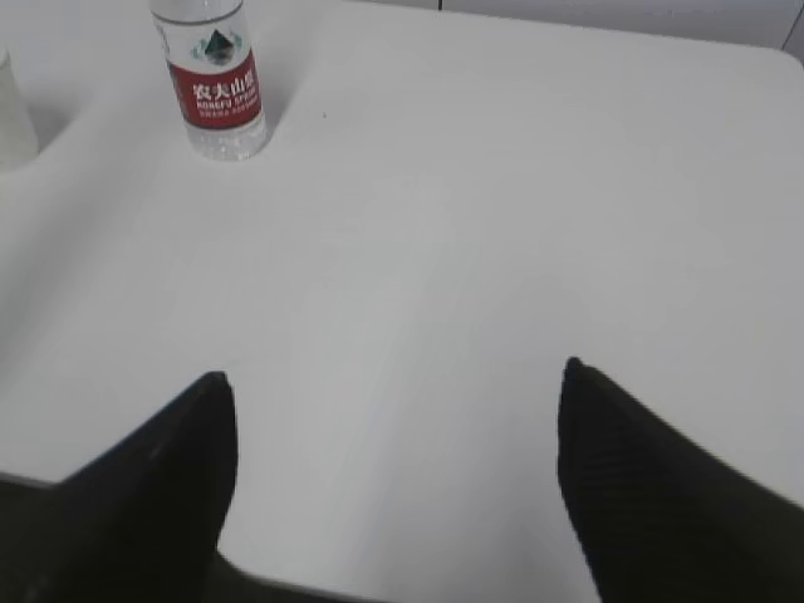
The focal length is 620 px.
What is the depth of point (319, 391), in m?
0.370
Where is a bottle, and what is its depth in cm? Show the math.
Position in the image: (205, 34)
Edge pixels: (173, 85), (254, 67)
Apparent size = √((254 - 173)² + (85 - 67)²) = 83 px
Real size ≈ 5.9 cm
Distance = focal length × real size / apparent size = 620 × 5.9 / 83 = 44.1 cm
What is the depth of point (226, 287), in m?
0.418
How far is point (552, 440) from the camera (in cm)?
35.3
